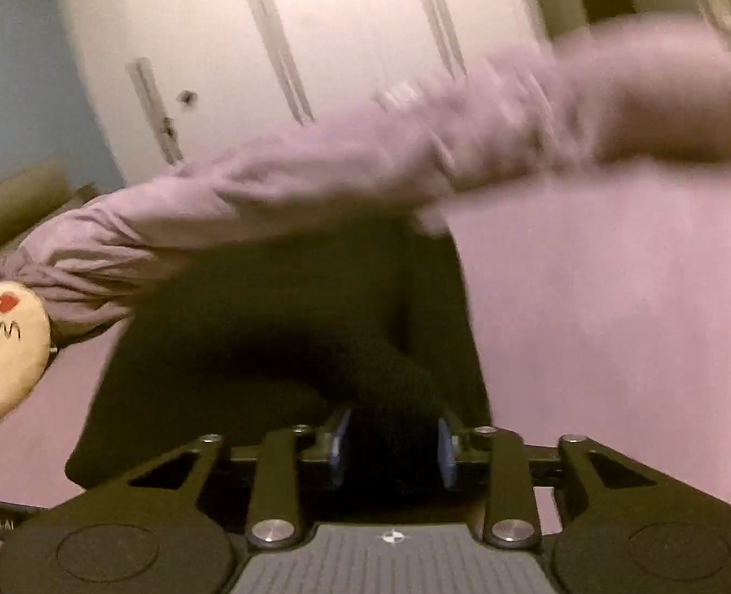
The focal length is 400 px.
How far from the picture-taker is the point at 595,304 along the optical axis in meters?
0.24

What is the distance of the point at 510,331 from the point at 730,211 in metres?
0.27

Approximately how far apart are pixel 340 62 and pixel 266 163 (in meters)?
1.60

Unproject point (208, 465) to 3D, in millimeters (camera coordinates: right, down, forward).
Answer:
(-33, 35, 75)

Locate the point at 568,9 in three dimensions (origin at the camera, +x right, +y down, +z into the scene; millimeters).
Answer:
(1719, -2571, 2578)

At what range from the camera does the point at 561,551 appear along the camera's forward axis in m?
0.05

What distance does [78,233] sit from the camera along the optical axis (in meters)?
0.68

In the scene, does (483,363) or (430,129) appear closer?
(483,363)

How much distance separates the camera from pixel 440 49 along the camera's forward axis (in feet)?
5.61

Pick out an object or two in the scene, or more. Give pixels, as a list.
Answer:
- black garment [278,328]

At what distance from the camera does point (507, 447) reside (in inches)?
3.25

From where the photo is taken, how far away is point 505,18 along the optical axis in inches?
61.96

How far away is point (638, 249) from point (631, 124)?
22.0 cm

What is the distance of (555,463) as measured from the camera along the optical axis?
80 mm

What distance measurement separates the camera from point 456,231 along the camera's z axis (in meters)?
0.42

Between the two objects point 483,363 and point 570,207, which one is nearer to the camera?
point 483,363

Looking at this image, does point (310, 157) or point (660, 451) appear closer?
point (660, 451)

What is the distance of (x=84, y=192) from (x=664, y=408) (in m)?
2.43
